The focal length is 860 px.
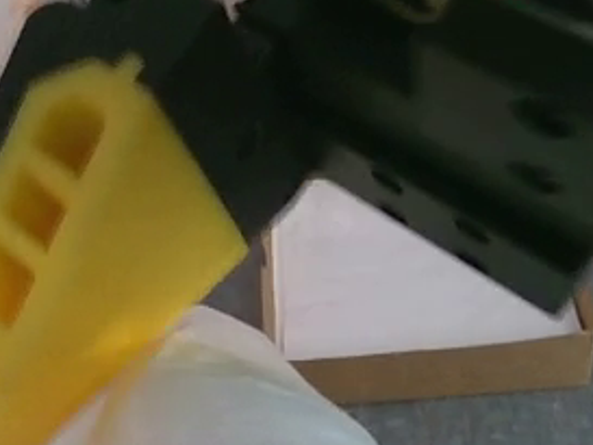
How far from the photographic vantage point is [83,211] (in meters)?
0.112

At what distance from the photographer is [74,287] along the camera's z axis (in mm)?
116

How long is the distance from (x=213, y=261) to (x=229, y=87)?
0.115ft

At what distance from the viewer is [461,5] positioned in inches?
4.04

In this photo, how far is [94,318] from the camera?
0.124 meters

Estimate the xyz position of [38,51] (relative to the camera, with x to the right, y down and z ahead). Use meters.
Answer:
(-0.037, -0.025, 0.118)

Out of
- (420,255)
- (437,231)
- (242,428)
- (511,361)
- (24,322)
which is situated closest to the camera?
(242,428)

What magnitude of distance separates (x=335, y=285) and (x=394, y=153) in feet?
1.682

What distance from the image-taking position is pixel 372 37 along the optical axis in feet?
0.411

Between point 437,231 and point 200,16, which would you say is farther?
point 437,231

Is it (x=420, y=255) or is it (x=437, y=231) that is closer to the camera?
(x=437, y=231)

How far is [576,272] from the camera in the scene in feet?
0.432

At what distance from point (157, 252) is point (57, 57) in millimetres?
33

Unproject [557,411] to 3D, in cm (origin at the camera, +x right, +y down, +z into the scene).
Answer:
(16.8, 12.5, 59.6)

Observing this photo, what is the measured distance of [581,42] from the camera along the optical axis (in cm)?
9.7

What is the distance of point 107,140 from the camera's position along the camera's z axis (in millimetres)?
112

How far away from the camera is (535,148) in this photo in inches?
4.24

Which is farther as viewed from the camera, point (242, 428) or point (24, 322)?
point (24, 322)

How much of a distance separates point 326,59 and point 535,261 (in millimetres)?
43

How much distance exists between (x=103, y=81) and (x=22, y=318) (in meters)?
0.035

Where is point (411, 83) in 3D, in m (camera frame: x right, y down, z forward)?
(0.015, -0.018, 0.117)

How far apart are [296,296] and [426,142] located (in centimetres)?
51.1

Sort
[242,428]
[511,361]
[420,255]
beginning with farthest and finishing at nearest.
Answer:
[420,255] → [511,361] → [242,428]
